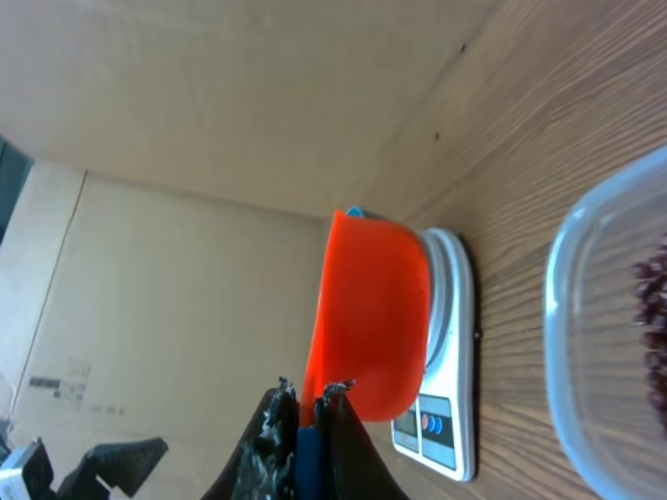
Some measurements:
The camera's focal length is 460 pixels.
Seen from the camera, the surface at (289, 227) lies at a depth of 124.7 centimeters.
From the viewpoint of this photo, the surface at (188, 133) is 84.2 centimeters away.
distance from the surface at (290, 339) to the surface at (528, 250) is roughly 93.8 centimeters
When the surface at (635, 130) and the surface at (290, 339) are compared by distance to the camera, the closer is the surface at (635, 130).
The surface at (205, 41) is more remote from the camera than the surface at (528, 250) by 23.2 centimeters.
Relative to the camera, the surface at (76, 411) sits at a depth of 106.9 centimeters.
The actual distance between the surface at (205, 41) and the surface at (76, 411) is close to 93.9 centimeters.
